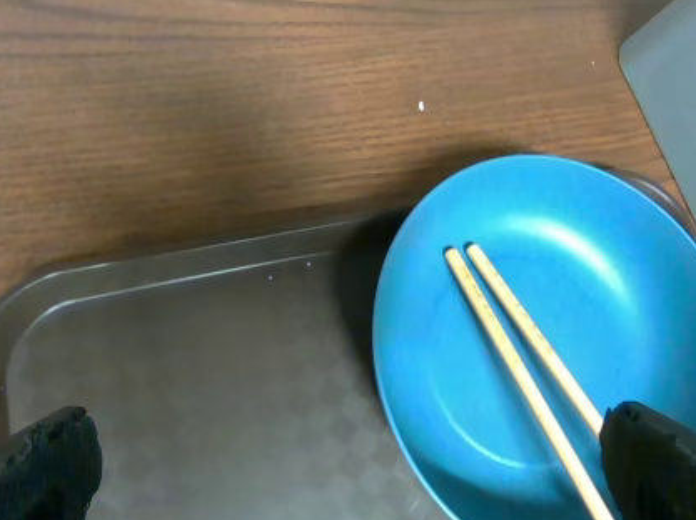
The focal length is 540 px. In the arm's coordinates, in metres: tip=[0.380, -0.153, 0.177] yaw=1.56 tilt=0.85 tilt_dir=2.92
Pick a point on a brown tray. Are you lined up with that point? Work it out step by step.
Brown tray: pixel (202, 342)
Where the gripper would land if lowered vertically: (254, 443)
Gap right in the image ≈ -0.029 m
Gap up in the image ≈ 0.047 m
Image right, in the arm's axes = (cos(yaw), sin(yaw)) = (cos(1.56), sin(1.56)) = (0.011, 1.000)
Image up, in the arm's axes = (-sin(yaw), cos(yaw)) = (-1.000, 0.011)
Move = gap right × image right + gap up × image up = -0.029 × (0.011, 1.000) + 0.047 × (-1.000, 0.011) = (-0.047, -0.028) m
Target = tip + move = (0.380, -0.153) + (-0.047, -0.028) = (0.333, -0.181) m
Distance to move = √((-0.047)² + (-0.028)²) = 0.055 m
Lined up (within 0.02 m)? 0.055 ≥ 0.02, so no
